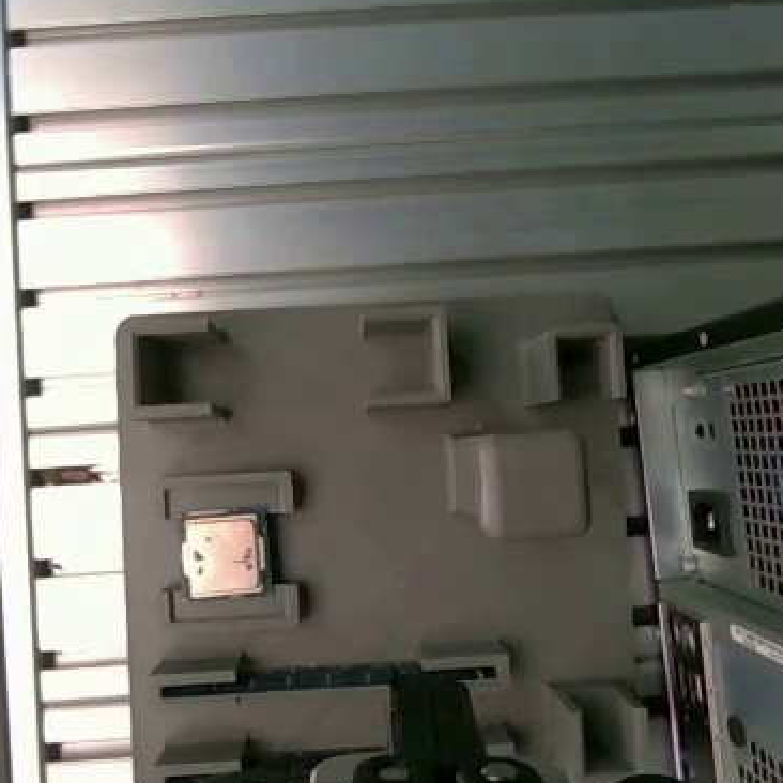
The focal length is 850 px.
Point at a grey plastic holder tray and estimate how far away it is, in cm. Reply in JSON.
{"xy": [435, 469], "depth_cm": 36.8}
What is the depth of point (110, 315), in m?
0.377
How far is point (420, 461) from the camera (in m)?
0.368
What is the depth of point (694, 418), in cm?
34.6
